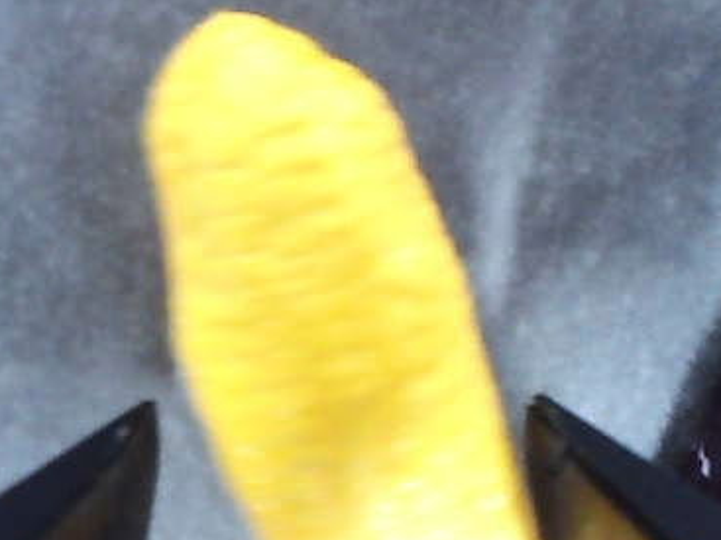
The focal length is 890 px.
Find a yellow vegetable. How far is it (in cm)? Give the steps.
Location: (329, 405)
Endpoints: (205, 427), (483, 342)
Size in pixels = √((483 − 205)² + (427 − 342)²) = 291 px
Real size ≈ 4.0 cm
Depth = focal length × real size ÷ size in pixels = 890 × 4.0 ÷ 291 = 12.2 cm
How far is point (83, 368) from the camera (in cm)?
15.0
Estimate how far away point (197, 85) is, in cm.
11.5
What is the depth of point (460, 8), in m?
0.152
